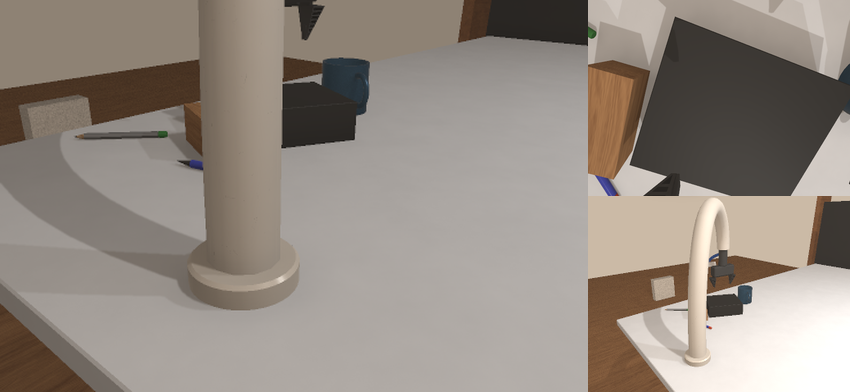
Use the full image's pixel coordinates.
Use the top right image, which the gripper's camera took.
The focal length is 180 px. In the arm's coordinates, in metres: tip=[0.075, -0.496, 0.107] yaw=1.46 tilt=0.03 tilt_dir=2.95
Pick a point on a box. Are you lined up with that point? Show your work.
Box: pixel (735, 116)
Spot straight below the gripper: (738, 121)
Error right in the image ≈ -0.003 m
Error up in the image ≈ 0.005 m
Image right, in the arm's axes = (cos(yaw), sin(yaw)) = (cos(1.46), sin(1.46)) = (0.111, 0.994)
Image up, in the arm's axes = (-sin(yaw), cos(yaw)) = (-0.994, 0.111)
Move = error right * image right + error up * image up = -0.003 * (0.111, 0.994) + 0.005 * (-0.994, 0.111) = (-0.005, -0.002) m
Goal = tip + move = (0.075, -0.496) + (-0.005, -0.002) = (0.070, -0.498) m
Length of the move = sqrt((-0.005)^2 + (-0.002)^2) = 0.005 m
Lined up (within 0.02 m)? 0.005 < 0.02, so yes
